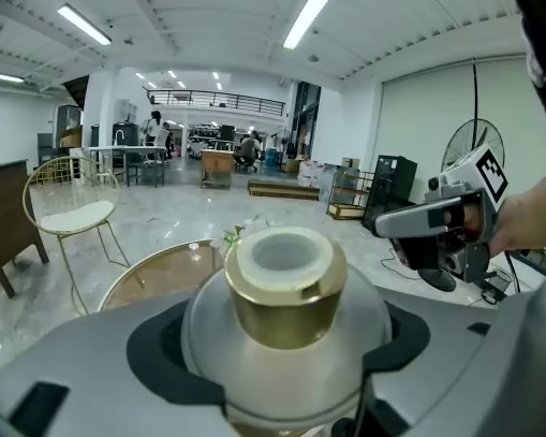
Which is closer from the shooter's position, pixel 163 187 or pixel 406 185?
pixel 406 185

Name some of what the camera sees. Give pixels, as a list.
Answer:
- container (279, 297)

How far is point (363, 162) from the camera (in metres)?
2.761

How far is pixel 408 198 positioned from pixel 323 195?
1.655 metres

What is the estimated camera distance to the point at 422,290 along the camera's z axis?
1.003 meters

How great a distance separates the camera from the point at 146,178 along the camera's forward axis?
10.576 ft

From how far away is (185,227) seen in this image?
1.624 metres

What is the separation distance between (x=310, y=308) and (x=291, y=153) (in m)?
7.847

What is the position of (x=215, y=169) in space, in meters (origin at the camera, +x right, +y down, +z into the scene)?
(-1.171, -0.976, 3.090)

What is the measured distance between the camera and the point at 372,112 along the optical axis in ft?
7.815

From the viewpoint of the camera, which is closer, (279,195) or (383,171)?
(383,171)

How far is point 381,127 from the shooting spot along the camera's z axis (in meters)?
2.421

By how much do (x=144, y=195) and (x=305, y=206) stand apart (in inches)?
109.89

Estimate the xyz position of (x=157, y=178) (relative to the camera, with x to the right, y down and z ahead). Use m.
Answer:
(-2.544, -0.825, 3.105)

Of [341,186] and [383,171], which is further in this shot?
[341,186]

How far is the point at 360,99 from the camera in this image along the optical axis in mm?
2590

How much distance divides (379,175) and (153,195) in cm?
348.5

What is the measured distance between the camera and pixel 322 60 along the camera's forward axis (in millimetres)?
2354
